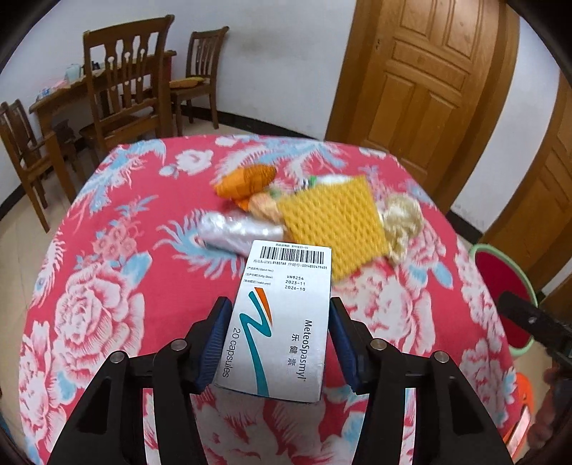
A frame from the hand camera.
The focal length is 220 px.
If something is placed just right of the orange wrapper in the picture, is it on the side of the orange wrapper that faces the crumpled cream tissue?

Yes

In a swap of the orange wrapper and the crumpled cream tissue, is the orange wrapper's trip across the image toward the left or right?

Right

